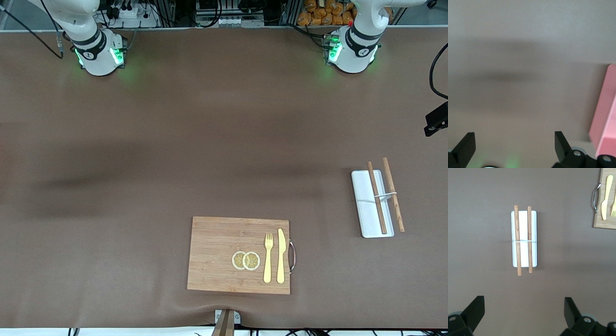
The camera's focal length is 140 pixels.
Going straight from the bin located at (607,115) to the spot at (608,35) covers 0.250 metres.
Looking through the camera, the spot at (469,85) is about 0.504 metres away.
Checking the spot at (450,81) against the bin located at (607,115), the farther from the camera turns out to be the spot at (450,81).
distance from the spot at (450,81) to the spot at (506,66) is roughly 0.231 metres
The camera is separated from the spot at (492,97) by 0.517 metres.
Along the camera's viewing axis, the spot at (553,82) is 0.492 metres out.
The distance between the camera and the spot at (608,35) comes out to 0.435 metres.
